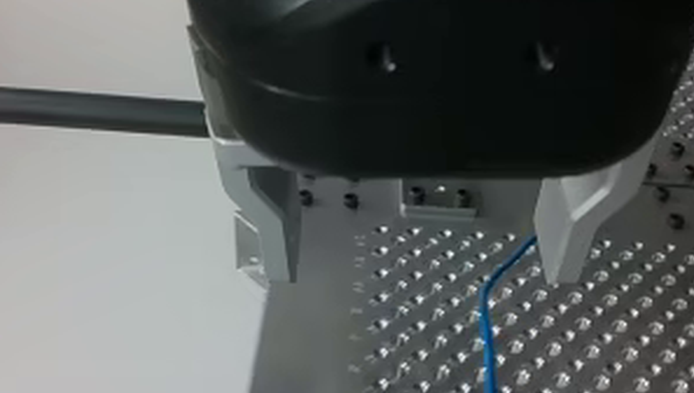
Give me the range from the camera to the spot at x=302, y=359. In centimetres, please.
35.2 centimetres

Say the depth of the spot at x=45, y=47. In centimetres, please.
175.2 centimetres

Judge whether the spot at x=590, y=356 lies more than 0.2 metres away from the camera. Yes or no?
yes

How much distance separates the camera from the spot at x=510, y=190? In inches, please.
18.8 inches

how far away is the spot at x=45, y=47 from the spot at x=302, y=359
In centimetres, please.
162.4 centimetres

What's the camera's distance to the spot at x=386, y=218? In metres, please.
0.447 metres

